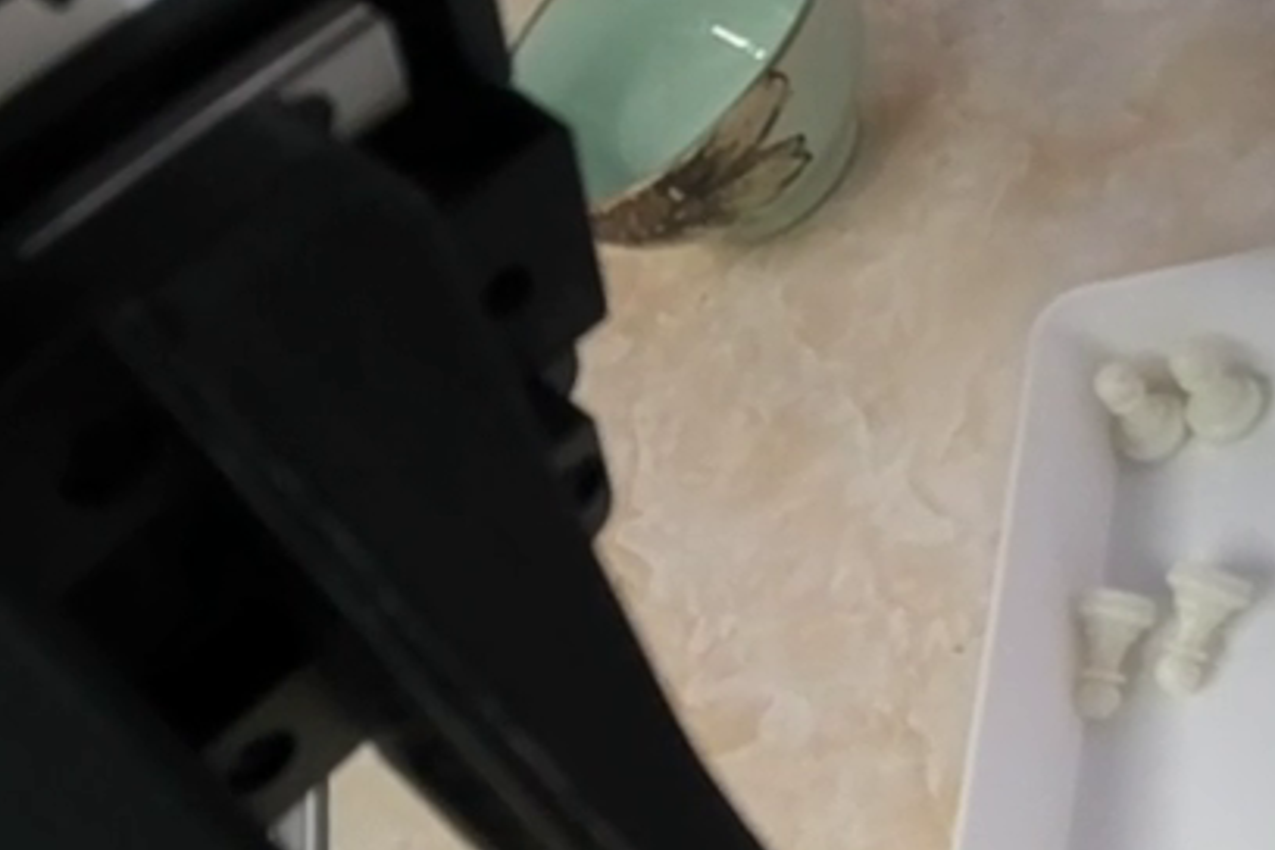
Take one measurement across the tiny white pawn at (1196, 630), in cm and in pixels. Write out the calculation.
Actual size ~ 2.4 cm
Edges: (1176, 691), (1217, 569)
Size in pixels = sqrt((1217 - 1176)**2 + (691 - 569)**2) = 129 px
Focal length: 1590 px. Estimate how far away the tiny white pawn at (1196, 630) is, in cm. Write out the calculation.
Depth = focal length * actual size / size in pixels = 1590 * 2.4 / 129 = 29.6 cm
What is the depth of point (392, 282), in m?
0.099
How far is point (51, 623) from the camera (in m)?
0.092
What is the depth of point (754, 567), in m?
0.386
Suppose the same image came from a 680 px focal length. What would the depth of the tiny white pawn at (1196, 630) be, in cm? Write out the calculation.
Depth = focal length * actual size / size in pixels = 680 * 2.4 / 129 = 12.7 cm
